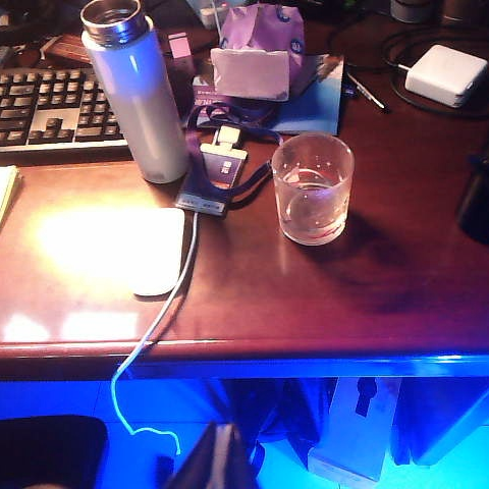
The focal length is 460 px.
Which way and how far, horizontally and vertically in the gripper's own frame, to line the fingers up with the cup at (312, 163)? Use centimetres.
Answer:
Right by 5.2 centimetres, down by 8.0 centimetres.
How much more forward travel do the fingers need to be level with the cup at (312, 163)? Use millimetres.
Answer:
Around 403 millimetres.
